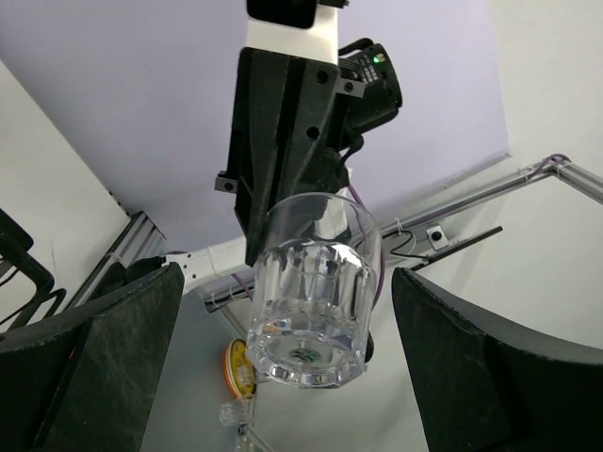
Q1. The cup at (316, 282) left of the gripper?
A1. no

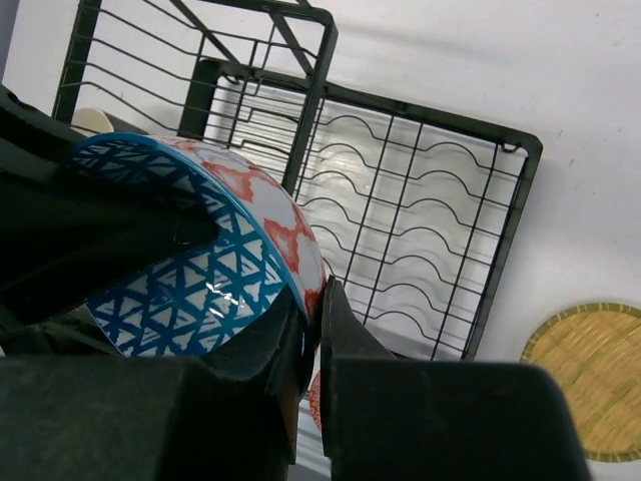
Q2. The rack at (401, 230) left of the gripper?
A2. no

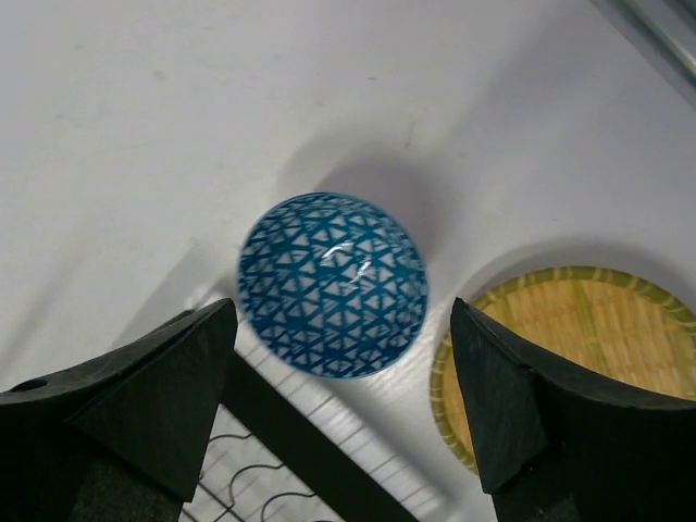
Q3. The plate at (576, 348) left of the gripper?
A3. no

